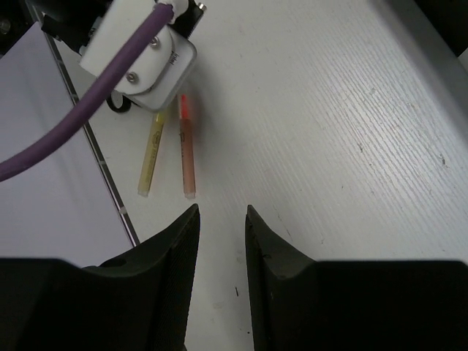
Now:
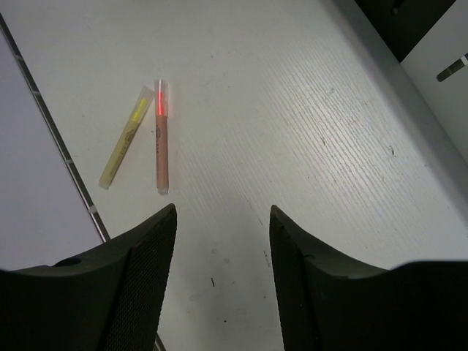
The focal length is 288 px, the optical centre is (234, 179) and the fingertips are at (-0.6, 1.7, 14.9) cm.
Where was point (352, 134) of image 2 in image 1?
[394, 140]
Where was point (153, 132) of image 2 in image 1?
[179, 135]
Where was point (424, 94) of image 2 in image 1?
out of view
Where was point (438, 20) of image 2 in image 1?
out of view
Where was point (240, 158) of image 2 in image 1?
[269, 164]
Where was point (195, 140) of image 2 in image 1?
[221, 143]
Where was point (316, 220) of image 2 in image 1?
[349, 234]
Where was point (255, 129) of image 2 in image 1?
[285, 133]
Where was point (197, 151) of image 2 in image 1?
[223, 155]
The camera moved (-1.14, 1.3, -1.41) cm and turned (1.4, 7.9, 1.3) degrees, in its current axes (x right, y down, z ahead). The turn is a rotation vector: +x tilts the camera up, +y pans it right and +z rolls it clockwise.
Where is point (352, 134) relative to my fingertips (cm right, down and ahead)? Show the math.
Match in image 1: (394, 140)
Lens distortion: small
Corrected for the turn = (394, 140) rotated by (-1.4, -7.9, -1.3) degrees = (344, 146)
Disparity in y = 146 - 134 = 12 px
Pixels from centre = 146 - 179 = -33 px
Depth = (focal length * move down - pixels from centre * move ahead) / disparity = (288 * 1.3 - (-33) * (-1.41)) / 12 = (374.4 - 46.53) / 12 = 327.87 / 12 = 27.3 cm
Right of the camera ≈ 11.3 cm
Down from the camera ≈ -4.4 cm
From the fingertips = (right, down, depth) - fingertips = (11.3, -4.4, 27.3) - (-0.6, 1.7, 14.9) = (11.9, -6.1, 12.4) cm
Is that point where the fingertips would close? no
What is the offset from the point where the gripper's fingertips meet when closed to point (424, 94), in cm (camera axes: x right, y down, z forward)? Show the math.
Match in image 1: out of view, so can't triangulate
Estimated depth ≈ 25.0 cm
Right of the camera ≈ 16.8 cm
Down from the camera ≈ -7.5 cm
From the fingertips = (right, down, depth) - fingertips = (16.8, -7.5, 25.0) - (-0.6, 1.7, 14.9) = (17.4, -9.2, 10.1) cm
Is that point where the fingertips would close? no
